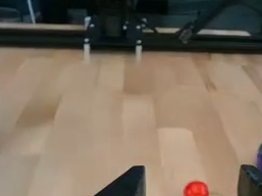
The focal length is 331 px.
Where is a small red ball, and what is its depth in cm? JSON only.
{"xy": [196, 192], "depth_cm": 31.8}
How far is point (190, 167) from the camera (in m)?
0.381
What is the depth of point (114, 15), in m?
0.673
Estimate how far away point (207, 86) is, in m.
0.576
